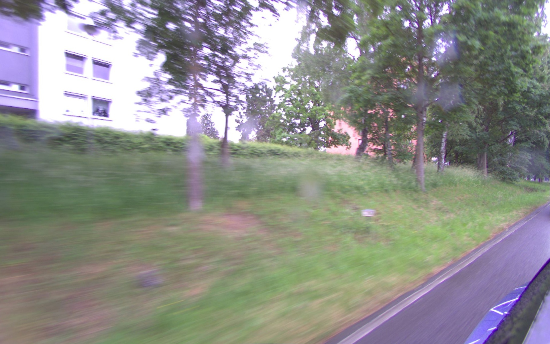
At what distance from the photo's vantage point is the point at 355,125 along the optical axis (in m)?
15.7

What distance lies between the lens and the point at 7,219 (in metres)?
3.98

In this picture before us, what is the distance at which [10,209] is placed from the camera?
4.13 metres

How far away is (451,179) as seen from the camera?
1513cm

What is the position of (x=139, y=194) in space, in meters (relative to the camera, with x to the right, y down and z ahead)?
(-2.31, 0.43, 4.99)

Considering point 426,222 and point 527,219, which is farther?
point 527,219

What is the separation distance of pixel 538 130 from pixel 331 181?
21.9m

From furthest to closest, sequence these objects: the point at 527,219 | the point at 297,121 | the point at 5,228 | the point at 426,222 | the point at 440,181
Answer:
the point at 297,121 > the point at 440,181 > the point at 527,219 > the point at 426,222 > the point at 5,228

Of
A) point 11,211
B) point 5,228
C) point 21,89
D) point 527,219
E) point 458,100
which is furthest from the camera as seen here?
point 21,89

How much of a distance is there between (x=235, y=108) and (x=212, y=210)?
15.4 feet

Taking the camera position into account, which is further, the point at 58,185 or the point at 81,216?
the point at 58,185

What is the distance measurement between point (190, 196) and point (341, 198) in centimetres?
470

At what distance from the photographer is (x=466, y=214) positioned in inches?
361

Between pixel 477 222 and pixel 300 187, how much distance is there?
16.9 ft

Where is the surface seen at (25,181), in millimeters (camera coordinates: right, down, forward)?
(-4368, 219, 5054)

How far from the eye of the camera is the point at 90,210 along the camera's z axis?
4499 millimetres

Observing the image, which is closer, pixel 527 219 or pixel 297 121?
pixel 527 219

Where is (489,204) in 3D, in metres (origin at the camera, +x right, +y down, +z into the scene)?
(9.12, 1.45, 11.91)

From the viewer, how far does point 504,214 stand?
9.46m

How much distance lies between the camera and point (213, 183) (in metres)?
6.32

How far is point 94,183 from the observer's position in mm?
5114

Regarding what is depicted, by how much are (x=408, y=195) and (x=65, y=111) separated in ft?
68.7

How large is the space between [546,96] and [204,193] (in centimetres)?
2251
